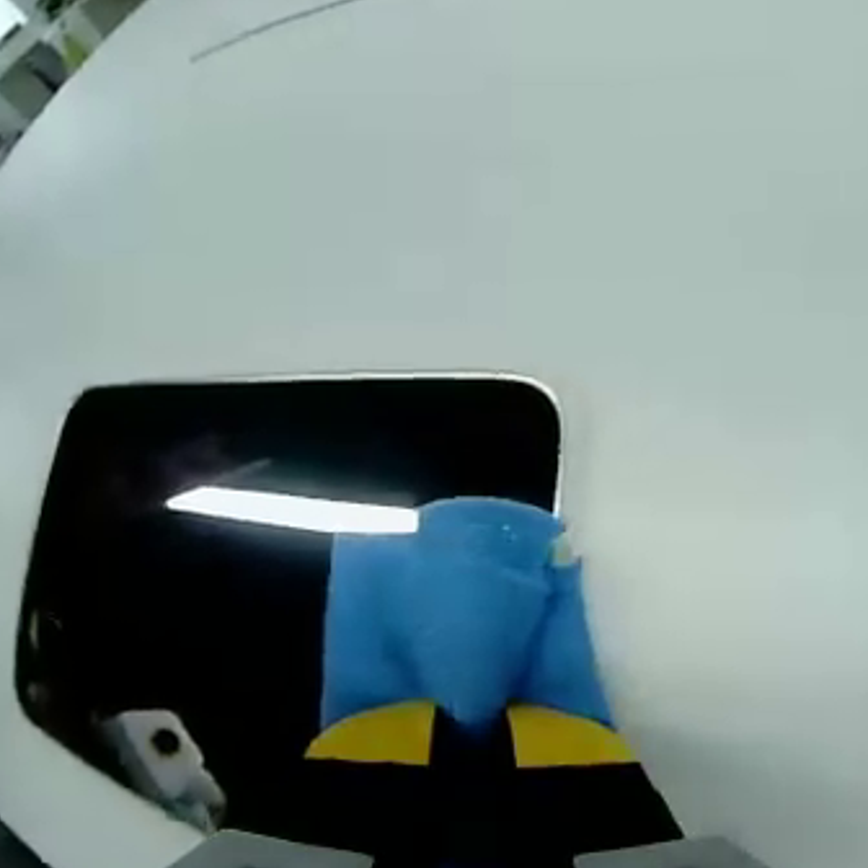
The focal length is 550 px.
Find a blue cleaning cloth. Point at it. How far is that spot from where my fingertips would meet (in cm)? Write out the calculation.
Where the fingertips would meet: at (491, 683), depth: about 12.8 cm
Blue cleaning cloth: at (461, 616), depth: about 10.8 cm
Ahead = object depth - fingertip depth = 10.8 - 12.8 = -2.0 cm
Right of the fingertips: about -0.8 cm
Down from the fingertips: about -2.4 cm
Distance = sqrt(ahead^2 + right^2 + down^2) = sqrt((-2.0)^2 + (-0.8)^2 + (-2.4)^2) = 3.2 cm
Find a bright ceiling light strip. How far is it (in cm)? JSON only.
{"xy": [290, 512], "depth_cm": 16.4}
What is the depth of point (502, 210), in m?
0.18
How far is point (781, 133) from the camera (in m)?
0.16
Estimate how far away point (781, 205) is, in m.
0.15
